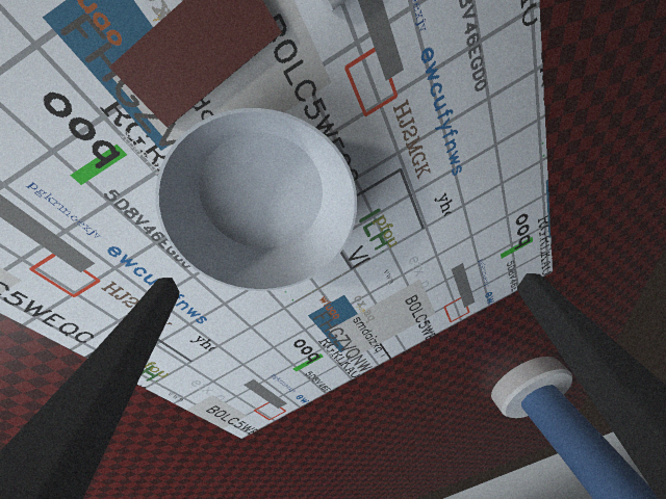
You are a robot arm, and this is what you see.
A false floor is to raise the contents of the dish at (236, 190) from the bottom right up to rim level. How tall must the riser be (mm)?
25 mm.
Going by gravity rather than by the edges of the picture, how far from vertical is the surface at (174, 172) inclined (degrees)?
22 degrees.
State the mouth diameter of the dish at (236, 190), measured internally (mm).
86 mm.
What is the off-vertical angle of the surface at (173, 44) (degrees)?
90 degrees.
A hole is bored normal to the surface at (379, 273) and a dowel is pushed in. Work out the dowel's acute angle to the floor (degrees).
90 degrees.
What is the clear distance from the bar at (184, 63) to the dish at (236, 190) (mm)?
15 mm.
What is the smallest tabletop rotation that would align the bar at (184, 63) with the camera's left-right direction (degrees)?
33 degrees.
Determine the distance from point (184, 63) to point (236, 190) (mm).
56 mm.
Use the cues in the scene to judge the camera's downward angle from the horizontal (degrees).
57 degrees.
